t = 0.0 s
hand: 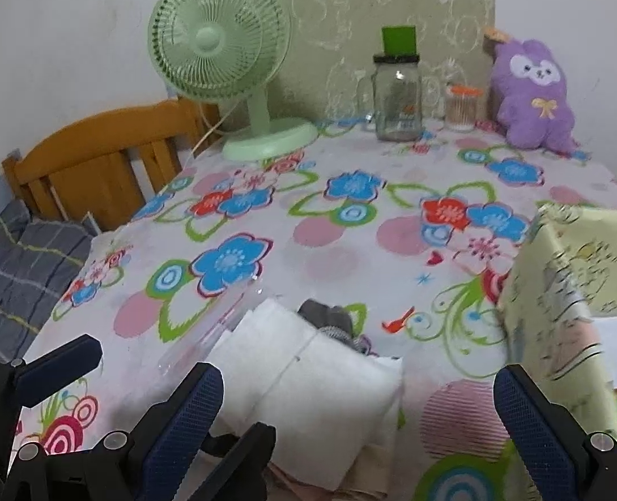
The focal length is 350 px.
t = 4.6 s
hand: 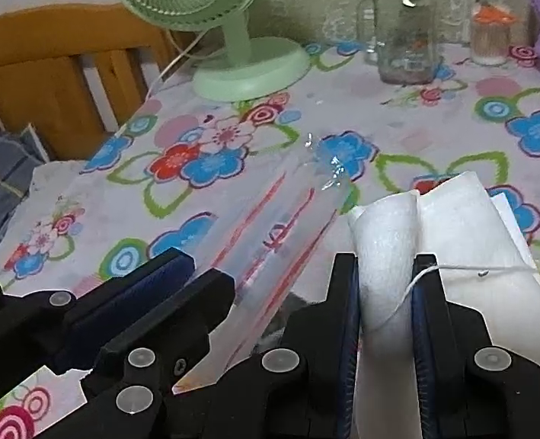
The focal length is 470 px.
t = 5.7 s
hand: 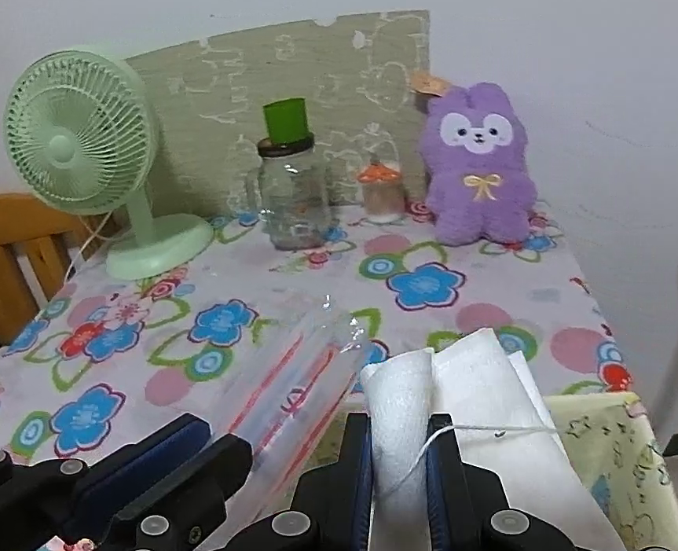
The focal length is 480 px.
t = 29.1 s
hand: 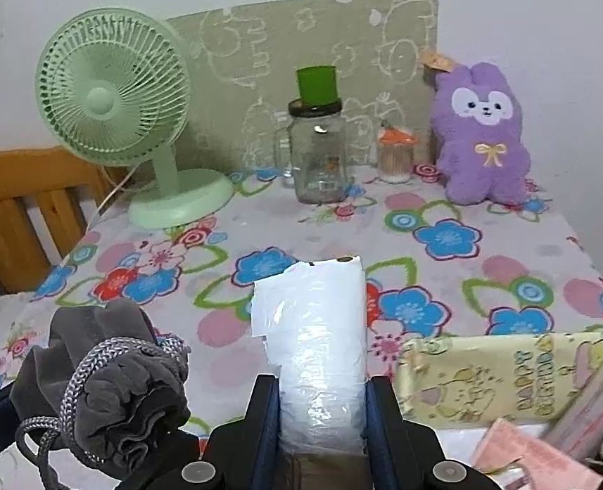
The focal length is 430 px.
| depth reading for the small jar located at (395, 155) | 61.2 centimeters. |
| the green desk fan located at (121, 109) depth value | 47.1 centimeters. |
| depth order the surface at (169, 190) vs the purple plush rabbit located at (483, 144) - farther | The surface at (169, 190). |
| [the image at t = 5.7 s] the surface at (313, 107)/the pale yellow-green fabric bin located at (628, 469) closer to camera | The pale yellow-green fabric bin located at (628, 469). |
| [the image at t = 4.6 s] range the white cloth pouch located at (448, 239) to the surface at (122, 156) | 49.9 centimeters. |
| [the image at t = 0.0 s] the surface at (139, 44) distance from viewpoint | 62.2 centimeters. |
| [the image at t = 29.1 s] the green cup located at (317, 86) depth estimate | 52.8 centimeters. |
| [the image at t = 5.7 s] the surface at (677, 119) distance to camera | 57.3 centimeters. |
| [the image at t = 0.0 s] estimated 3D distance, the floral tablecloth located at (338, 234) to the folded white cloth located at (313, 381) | 19.9 centimeters. |
